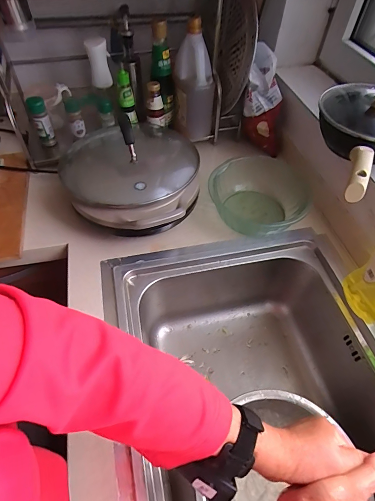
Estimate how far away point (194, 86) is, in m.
0.739
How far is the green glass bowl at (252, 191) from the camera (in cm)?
70.8
